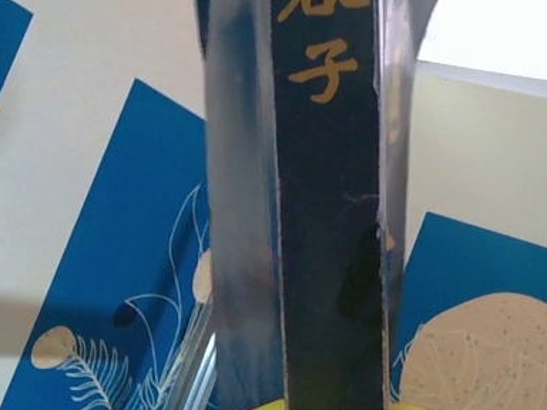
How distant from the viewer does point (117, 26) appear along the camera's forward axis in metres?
0.59

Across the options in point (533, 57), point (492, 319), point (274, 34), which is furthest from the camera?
point (533, 57)

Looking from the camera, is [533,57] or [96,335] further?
[533,57]

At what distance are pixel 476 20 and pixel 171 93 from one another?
2.51 meters

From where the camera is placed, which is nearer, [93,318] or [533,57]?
[93,318]

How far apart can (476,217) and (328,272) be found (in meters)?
0.68

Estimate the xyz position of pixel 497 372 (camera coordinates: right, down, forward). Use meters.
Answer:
(0.265, 0.198, 0.631)

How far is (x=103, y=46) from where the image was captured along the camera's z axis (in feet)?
1.93

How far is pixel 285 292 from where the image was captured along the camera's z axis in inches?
2.66

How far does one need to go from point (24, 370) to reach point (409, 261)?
0.47m

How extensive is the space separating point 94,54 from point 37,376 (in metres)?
0.35

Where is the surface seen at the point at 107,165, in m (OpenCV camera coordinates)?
(-0.178, -0.042, 0.631)

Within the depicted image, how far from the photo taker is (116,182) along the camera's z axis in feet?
2.12

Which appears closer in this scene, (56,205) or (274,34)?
(274,34)

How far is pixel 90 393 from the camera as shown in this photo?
0.70 metres

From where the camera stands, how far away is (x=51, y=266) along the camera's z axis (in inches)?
24.02

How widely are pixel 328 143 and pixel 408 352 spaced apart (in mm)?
679

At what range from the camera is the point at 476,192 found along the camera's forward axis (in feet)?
2.30

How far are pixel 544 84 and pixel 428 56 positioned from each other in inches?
27.14

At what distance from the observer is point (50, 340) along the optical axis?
63.3 cm

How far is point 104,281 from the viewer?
0.67 meters

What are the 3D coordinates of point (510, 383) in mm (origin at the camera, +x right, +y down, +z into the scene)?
(276, 209, 620)

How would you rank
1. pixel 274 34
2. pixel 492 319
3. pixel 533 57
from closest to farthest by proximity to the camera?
1. pixel 274 34
2. pixel 492 319
3. pixel 533 57
